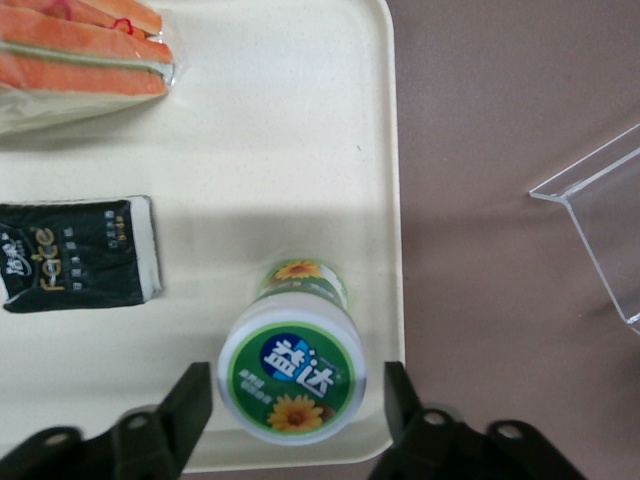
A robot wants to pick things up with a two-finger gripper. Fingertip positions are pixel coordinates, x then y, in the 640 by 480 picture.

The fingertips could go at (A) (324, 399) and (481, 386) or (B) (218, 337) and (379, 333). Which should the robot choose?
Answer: B

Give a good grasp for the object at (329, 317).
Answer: [[210, 331], [384, 351]]

